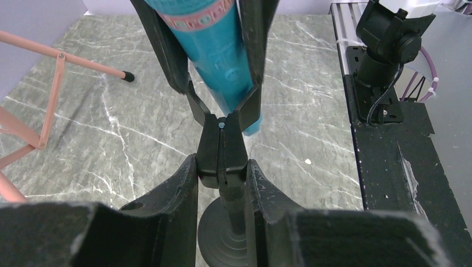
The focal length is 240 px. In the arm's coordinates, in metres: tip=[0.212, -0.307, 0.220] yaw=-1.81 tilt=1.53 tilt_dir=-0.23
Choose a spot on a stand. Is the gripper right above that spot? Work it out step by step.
Stand: pixel (222, 151)
Where the gripper would land: (225, 162)
Gap right in the image: about 0.000 m
Gap up in the image: about 0.001 m
Image right, in the arm's axes = (cos(yaw), sin(yaw)) = (cos(-1.81), sin(-1.81)) = (-0.237, -0.972)
Image up, in the arm's axes = (-sin(yaw), cos(yaw)) = (0.972, -0.237)
Move = gap right * image right + gap up * image up = 0.000 * (-0.237, -0.972) + 0.001 * (0.972, -0.237) = (0.001, 0.000) m
New position = tip + move = (0.212, -0.307) + (0.001, 0.000) = (0.213, -0.307) m
Length of the move = sqrt(0.001^2 + 0.000^2) = 0.001 m
Lined up (within 0.02 m)? 0.001 < 0.02, so yes
